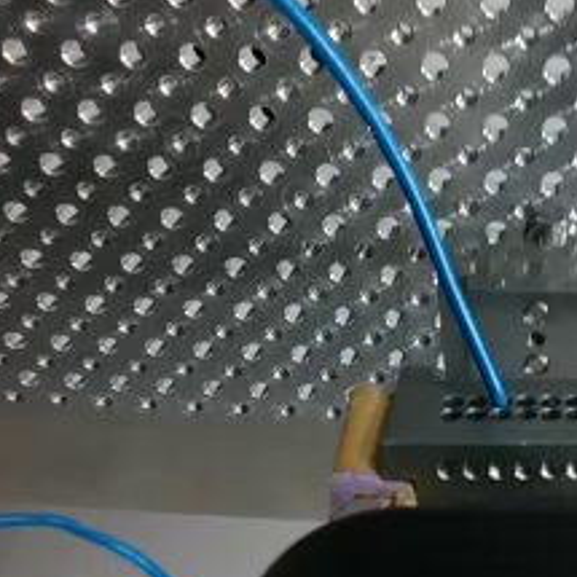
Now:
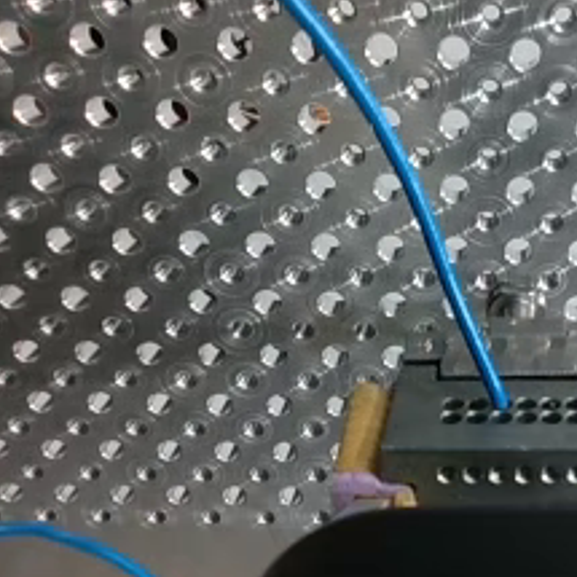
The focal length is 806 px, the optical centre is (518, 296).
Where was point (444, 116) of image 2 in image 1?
[487, 61]
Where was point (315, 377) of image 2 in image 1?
[375, 292]
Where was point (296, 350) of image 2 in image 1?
[359, 268]
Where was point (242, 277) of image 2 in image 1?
[311, 203]
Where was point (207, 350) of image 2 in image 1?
[281, 266]
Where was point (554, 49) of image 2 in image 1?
out of view
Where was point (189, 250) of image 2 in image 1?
[265, 178]
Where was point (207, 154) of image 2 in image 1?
[281, 93]
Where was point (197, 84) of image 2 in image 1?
[272, 31]
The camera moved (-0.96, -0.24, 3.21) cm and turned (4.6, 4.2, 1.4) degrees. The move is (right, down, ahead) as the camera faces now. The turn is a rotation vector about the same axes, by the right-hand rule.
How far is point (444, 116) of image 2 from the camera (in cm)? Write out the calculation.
Match in image 1: (487, 61)
Lens distortion: small
Without the rotation = (487, 61) rotated by (-4.6, -4.2, -1.4) degrees = (424, 130)
Shift in x = 424 - 444 = -20 px
Pixels from centre = 424 - 518 = -94 px
Depth = (focal length * move right - pixels from centre * move ahead) / shift = (806 * (-0.96) - (-94) * 3.21) / (-20) = (-773.76 - (-301.74)) / (-20) = -472.02 / (-20) = 23.6 cm
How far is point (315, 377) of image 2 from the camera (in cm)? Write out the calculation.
Match in image 1: (375, 292)
Lens distortion: small
Without the rotation = (375, 292) rotated by (-4.6, -4.2, -1.4) degrees = (313, 362)
Shift in y = 362 - 377 = -15 px
Pixels from centre = 362 - 296 = 66 px
Depth = (focal length * move down - pixels from centre * move ahead) / shift = (806 * (-0.24) - 66 * 3.21) / (-15) = (-193.44 - 211.86) / (-15) = -405.3 / (-15) = 27.0 cm
